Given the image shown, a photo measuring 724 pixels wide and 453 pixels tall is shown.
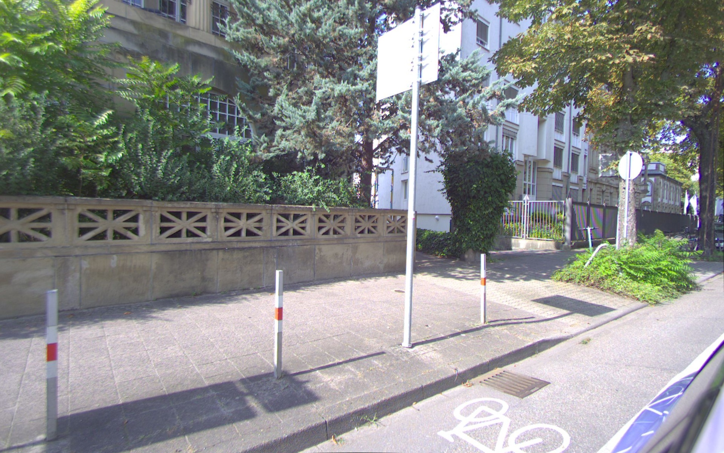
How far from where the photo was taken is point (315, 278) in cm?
709

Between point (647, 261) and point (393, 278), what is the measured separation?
18.1 feet

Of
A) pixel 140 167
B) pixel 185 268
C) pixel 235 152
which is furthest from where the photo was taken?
pixel 235 152

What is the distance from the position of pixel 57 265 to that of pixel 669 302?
10.0m

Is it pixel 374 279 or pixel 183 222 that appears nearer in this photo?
pixel 183 222

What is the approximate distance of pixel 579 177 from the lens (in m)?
33.1

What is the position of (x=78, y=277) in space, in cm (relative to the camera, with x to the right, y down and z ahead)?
(-350, 67, 472)

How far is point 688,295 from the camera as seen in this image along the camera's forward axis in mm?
7766

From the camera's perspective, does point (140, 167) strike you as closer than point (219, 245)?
Yes

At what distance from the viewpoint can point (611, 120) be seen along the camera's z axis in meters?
9.54

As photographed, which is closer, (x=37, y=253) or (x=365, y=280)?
(x=37, y=253)

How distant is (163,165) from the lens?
567cm

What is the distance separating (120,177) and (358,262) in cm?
445

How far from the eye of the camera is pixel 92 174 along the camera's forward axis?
4927mm

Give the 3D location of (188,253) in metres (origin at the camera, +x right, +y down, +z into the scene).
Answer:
(-2.51, 0.45, 5.57)

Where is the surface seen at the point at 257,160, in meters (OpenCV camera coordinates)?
(-2.09, -1.25, 7.87)

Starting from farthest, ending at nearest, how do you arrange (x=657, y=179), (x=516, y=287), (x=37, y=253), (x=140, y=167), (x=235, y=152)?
(x=657, y=179)
(x=516, y=287)
(x=235, y=152)
(x=140, y=167)
(x=37, y=253)

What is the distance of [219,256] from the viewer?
588 cm

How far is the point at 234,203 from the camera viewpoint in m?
6.00

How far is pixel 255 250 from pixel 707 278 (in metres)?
11.9

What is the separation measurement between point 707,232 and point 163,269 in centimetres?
1980

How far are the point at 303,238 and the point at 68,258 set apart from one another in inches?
135

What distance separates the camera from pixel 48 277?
4518 millimetres
